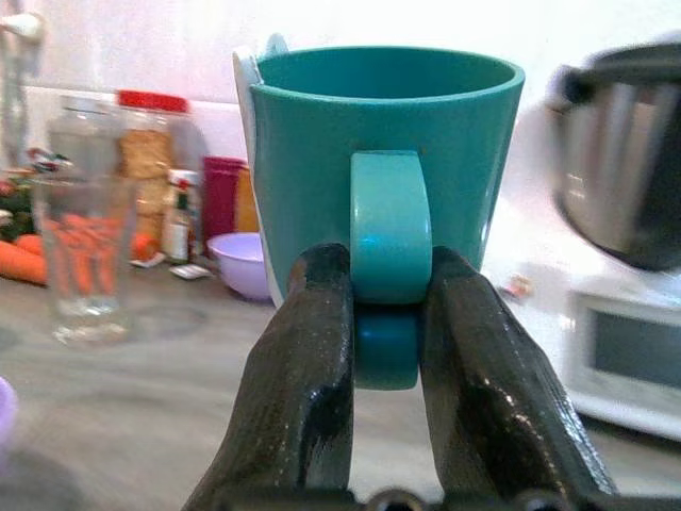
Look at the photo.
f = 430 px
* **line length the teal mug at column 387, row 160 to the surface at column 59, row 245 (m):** 0.367
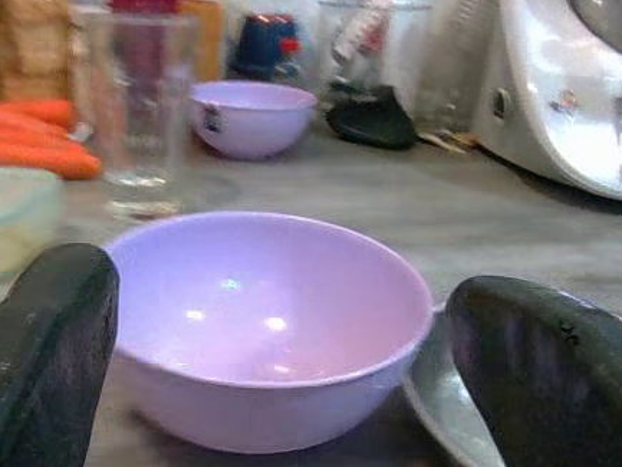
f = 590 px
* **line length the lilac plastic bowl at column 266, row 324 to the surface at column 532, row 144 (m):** 0.387
